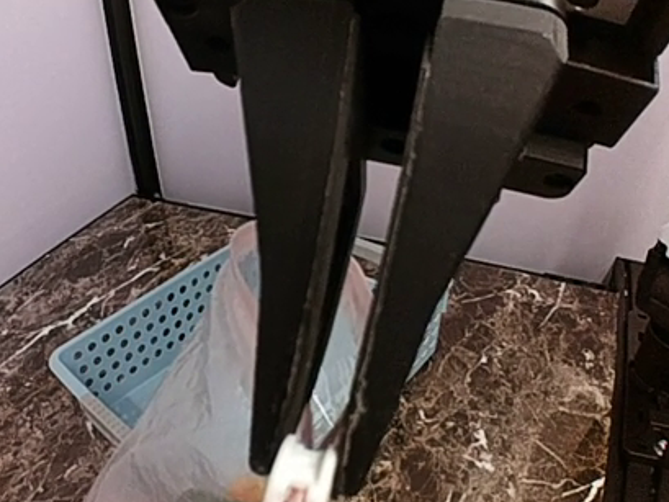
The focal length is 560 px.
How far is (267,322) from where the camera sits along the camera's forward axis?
84 millimetres

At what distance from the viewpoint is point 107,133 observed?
80.3cm

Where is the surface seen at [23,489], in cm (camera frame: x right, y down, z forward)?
(-25.1, 20.0, 38.3)

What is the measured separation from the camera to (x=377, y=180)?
0.734m

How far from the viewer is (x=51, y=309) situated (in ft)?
1.951

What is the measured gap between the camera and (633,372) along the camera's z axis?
1.519 feet

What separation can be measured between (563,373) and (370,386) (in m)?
0.474

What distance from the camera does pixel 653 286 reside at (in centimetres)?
39.8

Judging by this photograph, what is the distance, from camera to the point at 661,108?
0.556m

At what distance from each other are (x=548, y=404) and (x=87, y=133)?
27.81 inches

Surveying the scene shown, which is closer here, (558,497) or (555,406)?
(558,497)

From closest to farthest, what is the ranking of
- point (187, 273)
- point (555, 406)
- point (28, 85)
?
point (555, 406)
point (187, 273)
point (28, 85)

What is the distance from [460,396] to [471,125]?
43.9 cm

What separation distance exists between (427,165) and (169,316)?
460 mm

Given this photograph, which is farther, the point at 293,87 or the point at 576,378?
the point at 576,378

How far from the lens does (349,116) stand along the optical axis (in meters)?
0.081

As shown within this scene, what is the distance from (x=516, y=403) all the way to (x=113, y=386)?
358 millimetres

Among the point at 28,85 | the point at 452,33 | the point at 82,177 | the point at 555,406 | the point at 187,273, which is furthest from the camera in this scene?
the point at 82,177

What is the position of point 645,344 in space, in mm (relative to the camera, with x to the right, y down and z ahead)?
(278, 82, 445)

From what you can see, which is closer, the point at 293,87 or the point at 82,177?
the point at 293,87

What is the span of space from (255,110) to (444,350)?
0.479m

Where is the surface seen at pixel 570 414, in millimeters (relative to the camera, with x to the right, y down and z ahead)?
(209, 142, 451)

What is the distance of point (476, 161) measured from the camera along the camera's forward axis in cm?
7.7
